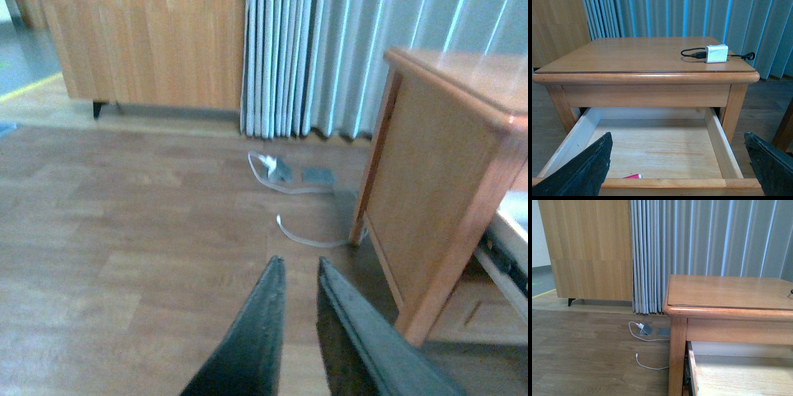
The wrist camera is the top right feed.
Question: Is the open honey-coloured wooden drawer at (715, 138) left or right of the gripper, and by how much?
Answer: Right by 12.0 cm

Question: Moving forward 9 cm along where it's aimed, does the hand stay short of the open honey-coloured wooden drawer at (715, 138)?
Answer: Yes

